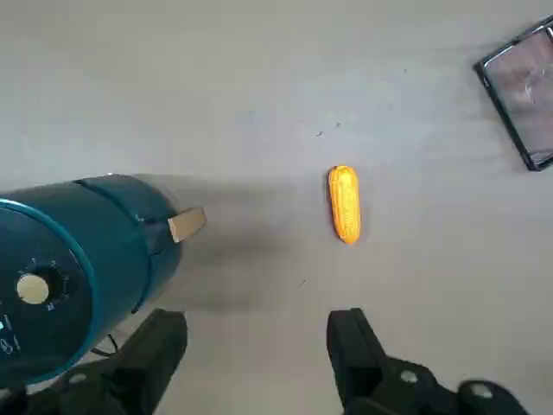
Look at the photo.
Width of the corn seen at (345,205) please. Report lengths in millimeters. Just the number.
45
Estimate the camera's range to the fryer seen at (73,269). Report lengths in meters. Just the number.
0.344
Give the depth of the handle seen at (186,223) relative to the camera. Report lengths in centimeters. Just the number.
51.5
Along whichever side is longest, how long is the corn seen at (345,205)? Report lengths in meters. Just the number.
0.132
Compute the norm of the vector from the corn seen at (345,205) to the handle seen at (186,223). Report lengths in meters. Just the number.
0.256
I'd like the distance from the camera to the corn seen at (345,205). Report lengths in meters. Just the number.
0.551
